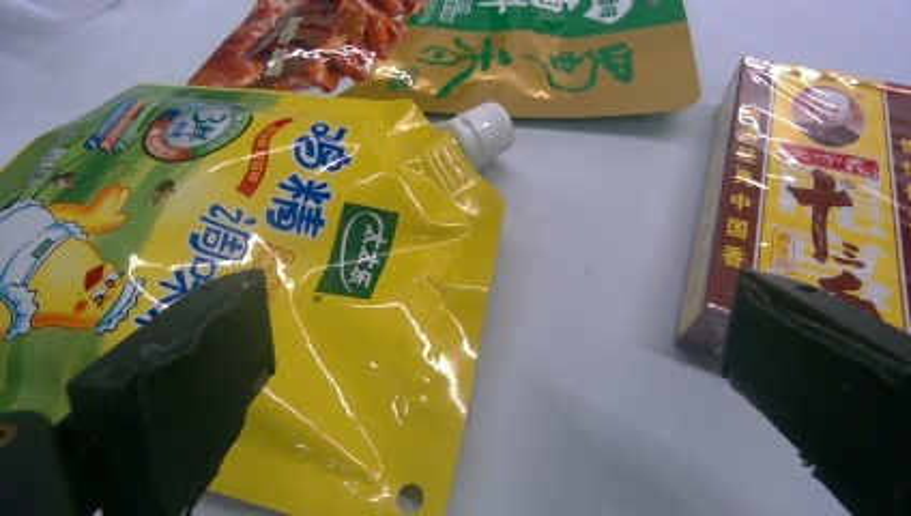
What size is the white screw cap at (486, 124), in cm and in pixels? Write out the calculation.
Real size ~ 2.1 cm
Opposite edges: (460, 145), (506, 109)
Size in the image = sqrt((506 - 460)**2 + (145 - 109)**2) = 58 px
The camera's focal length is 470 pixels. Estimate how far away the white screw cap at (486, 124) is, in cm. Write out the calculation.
Distance from the camera = focal length * real size / size in the image = 470 * 2.1 / 58 = 17.0 cm
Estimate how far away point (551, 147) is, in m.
0.194
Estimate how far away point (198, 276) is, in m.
0.146
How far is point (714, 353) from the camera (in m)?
0.142
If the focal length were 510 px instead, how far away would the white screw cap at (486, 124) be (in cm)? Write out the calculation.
Distance from the camera = focal length * real size / size in the image = 510 * 2.1 / 58 = 18.5 cm
